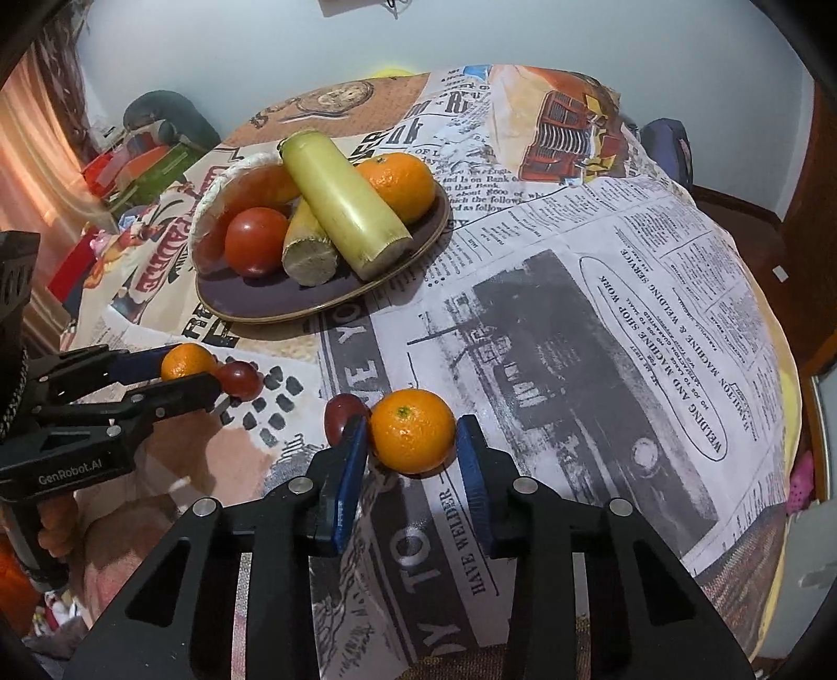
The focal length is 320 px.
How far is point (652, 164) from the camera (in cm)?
24.0
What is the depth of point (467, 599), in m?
0.092
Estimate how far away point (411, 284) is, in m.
0.182
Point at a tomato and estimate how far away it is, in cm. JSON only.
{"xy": [254, 241], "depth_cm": 17.7}
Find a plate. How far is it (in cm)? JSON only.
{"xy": [274, 298], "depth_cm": 18.9}
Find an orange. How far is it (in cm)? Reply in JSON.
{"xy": [411, 423], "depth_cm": 11.4}
